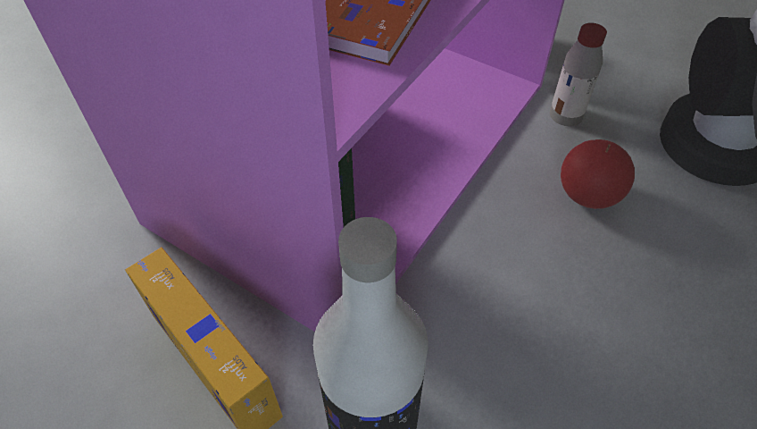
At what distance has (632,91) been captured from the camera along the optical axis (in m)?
0.83

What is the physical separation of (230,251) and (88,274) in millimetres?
182

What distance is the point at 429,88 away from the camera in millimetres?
823

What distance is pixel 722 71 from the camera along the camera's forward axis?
2.129ft

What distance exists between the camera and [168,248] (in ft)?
2.21

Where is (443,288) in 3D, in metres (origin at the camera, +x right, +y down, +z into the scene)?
(0.068, 0.078, 0.641)

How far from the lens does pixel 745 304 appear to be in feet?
2.06

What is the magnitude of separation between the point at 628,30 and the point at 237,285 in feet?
2.27

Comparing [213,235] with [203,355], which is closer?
[203,355]

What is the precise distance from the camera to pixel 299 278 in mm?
537

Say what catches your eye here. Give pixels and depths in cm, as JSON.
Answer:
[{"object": "box", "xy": [205, 342], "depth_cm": 50.4}]

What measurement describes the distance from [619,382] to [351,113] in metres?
0.38

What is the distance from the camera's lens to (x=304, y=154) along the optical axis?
0.39 metres

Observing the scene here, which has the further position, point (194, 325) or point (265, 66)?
point (194, 325)

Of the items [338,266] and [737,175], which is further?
[737,175]

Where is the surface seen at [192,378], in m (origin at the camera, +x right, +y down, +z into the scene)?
(-0.178, 0.157, 0.580)

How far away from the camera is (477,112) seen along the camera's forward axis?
793mm

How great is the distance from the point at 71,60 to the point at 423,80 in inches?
18.26
